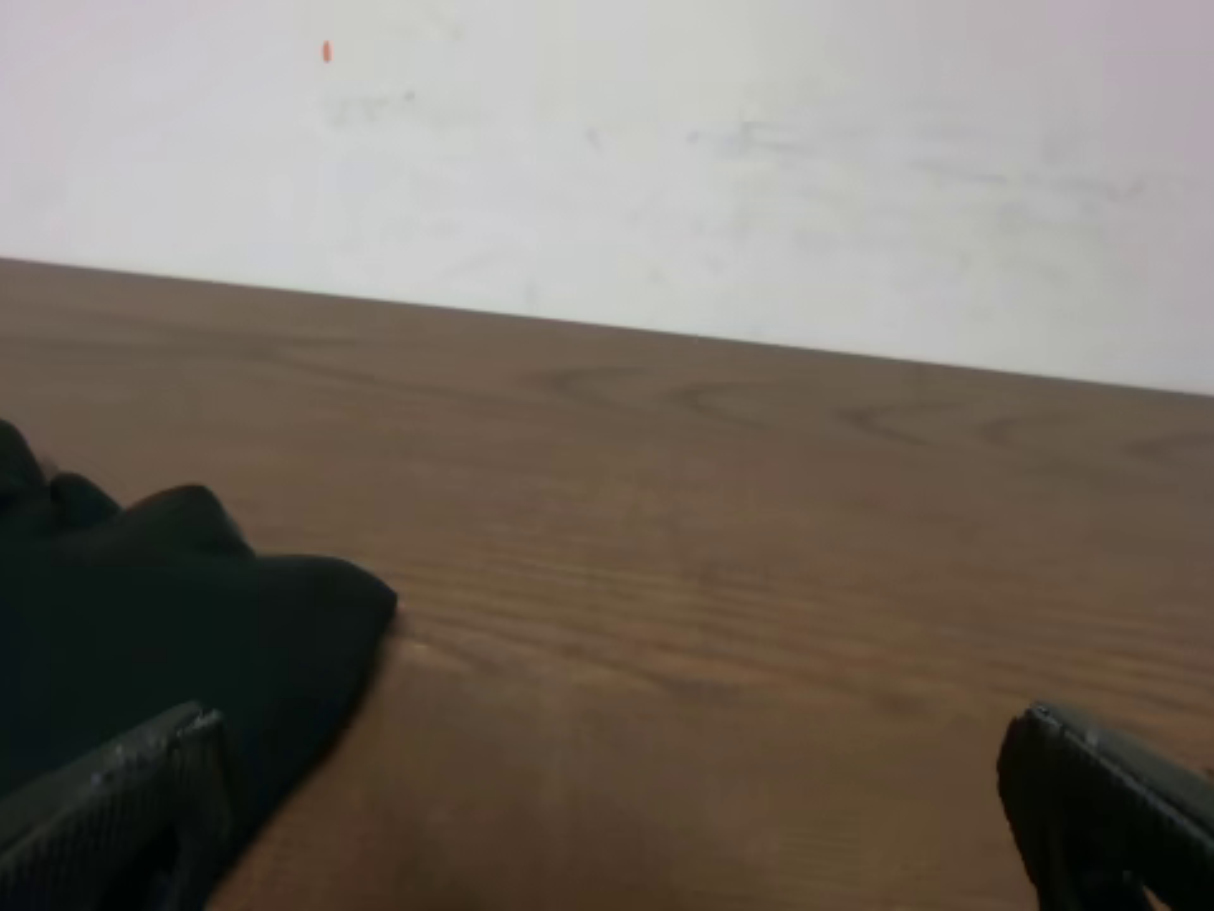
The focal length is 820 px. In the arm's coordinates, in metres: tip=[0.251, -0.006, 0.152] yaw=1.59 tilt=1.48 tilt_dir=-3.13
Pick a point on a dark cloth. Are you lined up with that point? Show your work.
Dark cloth: pixel (29, 611)
Going straight down, the gripper lands: below the picture
Gap right in the picture: about -0.171 m
Gap up in the picture: about 0.127 m
Picture right, in the arm's axes = (cos(yaw), sin(yaw)) = (cos(1.59), sin(1.59)) = (-0.019, 1.000)
Picture up, in the arm's axes = (-sin(yaw), cos(yaw)) = (-1.000, -0.019)
Move = gap right * picture right + gap up * picture up = -0.171 * (-0.019, 1.000) + 0.127 * (-1.000, -0.019) = (-0.124, -0.173) m
Goal = tip + move = (0.251, -0.006) + (-0.124, -0.173) = (0.127, -0.179) m
Length of the move = sqrt((-0.124)^2 + (-0.173)^2) = 0.213 m
Lined up (within 0.02 m)? 0.213 >= 0.02, so no
